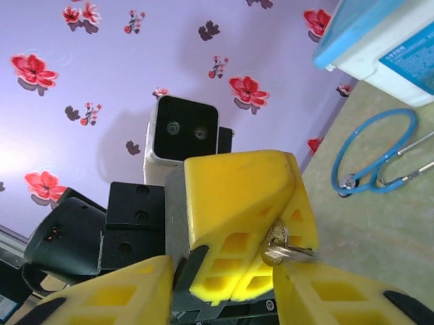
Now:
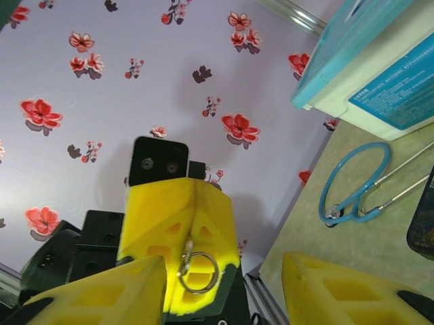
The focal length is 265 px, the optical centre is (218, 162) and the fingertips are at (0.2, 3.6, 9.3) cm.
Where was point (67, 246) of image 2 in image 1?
[75, 217]
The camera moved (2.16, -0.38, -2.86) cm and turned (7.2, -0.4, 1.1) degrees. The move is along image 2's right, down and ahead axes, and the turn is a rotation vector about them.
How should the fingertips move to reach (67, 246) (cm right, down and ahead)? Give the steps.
In image 1: (75, 217)
Lens distortion: small
Without the rotation = (75, 217) rotated by (-7.2, 0.4, -1.1) degrees = (74, 255)
Disparity in y = 255 - 246 = 9 px, too small to triangulate
Depth by eye ≈ 21.4 cm
Right of the camera ≈ -12.4 cm
Down from the camera ≈ 6.8 cm
Offset = (right, down, depth) - fingertips = (-12.4, 6.8, 21.4) - (0.2, 3.6, 9.3) = (-12.6, 3.2, 12.1) cm
Between the fingers? no
